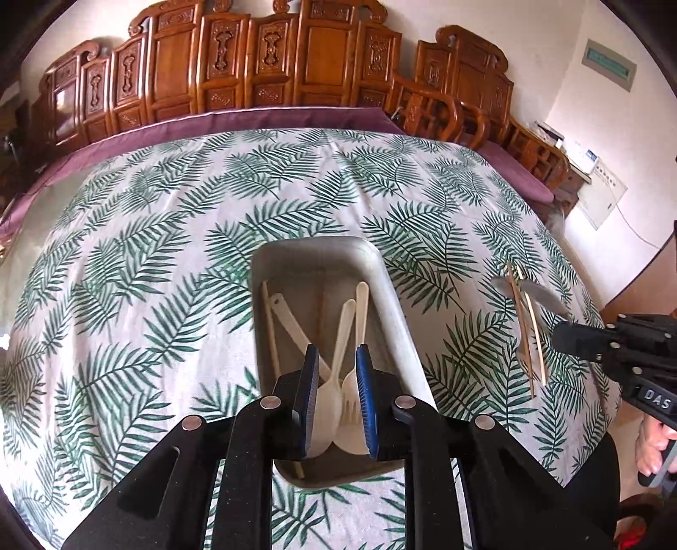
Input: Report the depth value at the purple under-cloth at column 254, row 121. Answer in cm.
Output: 79.3 centimeters, roughly.
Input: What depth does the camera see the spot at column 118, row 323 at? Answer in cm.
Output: The spot at column 118, row 323 sits about 21.2 centimeters away.
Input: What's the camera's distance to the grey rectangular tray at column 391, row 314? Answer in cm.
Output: I'd estimate 23.0 centimeters.
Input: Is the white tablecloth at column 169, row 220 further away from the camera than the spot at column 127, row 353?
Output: yes
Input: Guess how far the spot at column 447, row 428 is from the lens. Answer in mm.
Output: 69 millimeters, roughly.
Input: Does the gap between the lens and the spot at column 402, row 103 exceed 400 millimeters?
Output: yes
